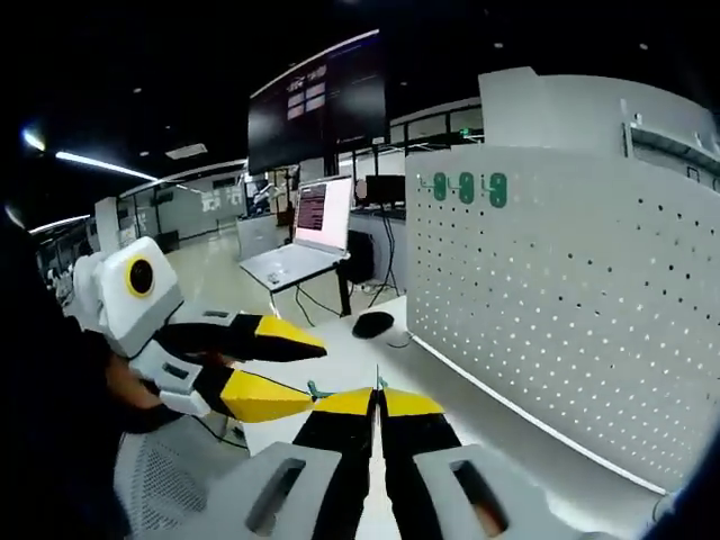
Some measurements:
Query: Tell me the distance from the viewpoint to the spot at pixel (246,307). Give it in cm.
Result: About 230.1 cm
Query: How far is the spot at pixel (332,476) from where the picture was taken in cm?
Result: About 4.4 cm
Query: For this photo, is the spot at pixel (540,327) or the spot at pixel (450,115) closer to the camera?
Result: The spot at pixel (540,327)
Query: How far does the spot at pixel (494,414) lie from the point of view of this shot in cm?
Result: About 29.2 cm
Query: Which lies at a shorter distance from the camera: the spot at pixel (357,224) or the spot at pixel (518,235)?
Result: The spot at pixel (518,235)
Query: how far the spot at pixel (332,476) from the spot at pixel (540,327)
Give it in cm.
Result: About 29.7 cm
